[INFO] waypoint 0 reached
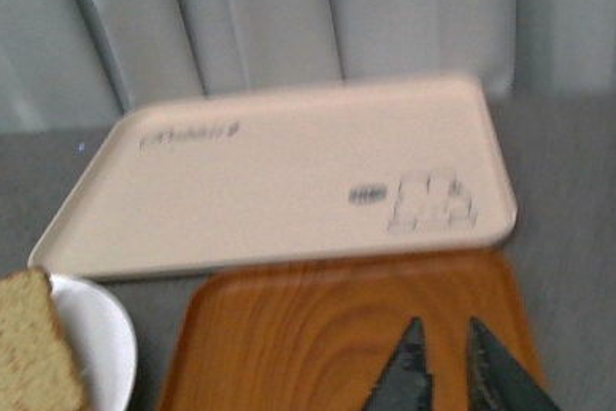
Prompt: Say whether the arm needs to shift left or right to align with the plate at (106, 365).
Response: left

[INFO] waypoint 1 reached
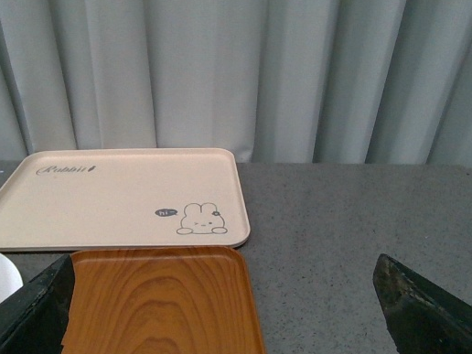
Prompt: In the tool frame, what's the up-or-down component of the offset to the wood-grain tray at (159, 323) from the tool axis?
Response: down: 0.237 metres

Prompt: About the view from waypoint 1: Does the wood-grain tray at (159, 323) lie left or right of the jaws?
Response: left

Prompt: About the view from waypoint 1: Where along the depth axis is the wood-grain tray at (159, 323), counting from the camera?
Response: ~0.365 metres

